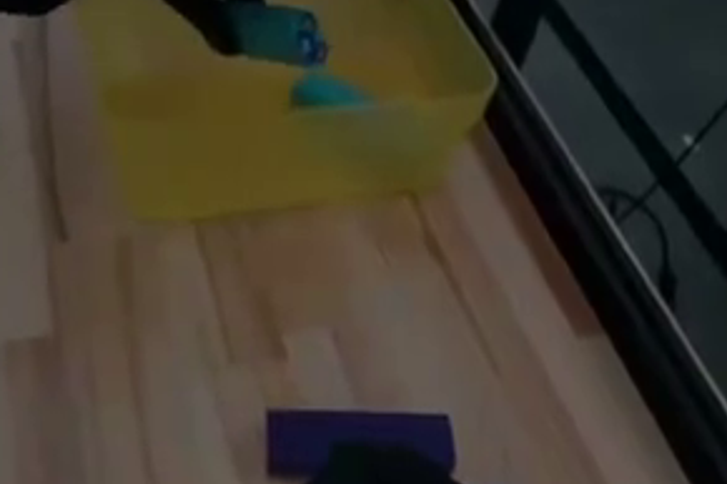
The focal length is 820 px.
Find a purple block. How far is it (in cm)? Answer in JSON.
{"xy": [307, 432], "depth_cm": 32.1}
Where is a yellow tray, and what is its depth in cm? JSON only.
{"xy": [224, 151], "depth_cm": 36.0}
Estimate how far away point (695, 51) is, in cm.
200.1
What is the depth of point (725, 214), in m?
1.674
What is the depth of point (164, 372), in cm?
34.3
